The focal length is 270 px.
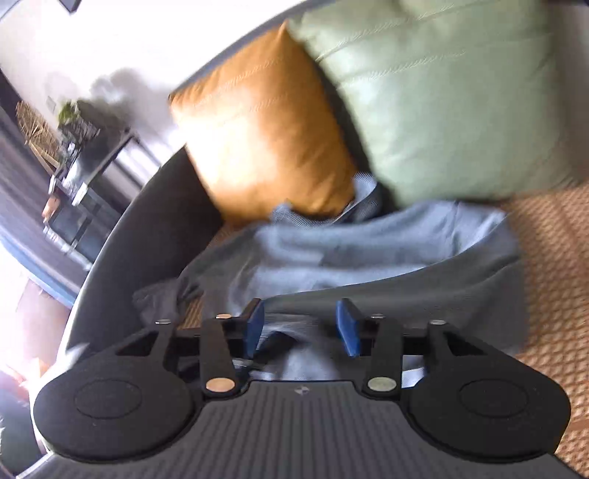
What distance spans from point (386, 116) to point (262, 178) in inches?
10.61

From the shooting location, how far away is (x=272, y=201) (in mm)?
554

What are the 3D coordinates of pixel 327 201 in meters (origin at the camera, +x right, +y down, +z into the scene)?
(0.048, -0.087, 0.497)

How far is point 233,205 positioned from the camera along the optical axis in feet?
2.083

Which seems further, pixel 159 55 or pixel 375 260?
pixel 159 55

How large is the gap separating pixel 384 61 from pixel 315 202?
0.280 meters

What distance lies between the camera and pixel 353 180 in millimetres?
489

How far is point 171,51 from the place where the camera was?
63.7 cm

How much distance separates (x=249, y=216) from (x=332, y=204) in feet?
0.722

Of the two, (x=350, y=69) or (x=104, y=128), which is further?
(x=104, y=128)

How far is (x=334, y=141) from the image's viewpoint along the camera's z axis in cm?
48.7

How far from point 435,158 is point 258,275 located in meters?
0.357

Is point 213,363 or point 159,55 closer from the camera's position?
point 213,363

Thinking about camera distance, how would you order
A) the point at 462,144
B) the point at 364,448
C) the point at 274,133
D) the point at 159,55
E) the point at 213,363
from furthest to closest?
1. the point at 159,55
2. the point at 274,133
3. the point at 462,144
4. the point at 213,363
5. the point at 364,448

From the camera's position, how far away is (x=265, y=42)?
0.384 meters

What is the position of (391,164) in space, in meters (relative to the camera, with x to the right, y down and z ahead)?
(0.152, -0.143, 0.432)

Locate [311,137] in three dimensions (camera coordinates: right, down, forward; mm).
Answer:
(18, -202, 471)

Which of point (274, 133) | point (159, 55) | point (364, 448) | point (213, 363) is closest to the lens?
point (364, 448)

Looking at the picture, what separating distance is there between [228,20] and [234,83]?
308 mm

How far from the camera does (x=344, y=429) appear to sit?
0.045 m

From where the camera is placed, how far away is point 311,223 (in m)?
0.498

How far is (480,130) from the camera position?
0.317 meters

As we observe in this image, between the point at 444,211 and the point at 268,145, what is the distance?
1.079 feet
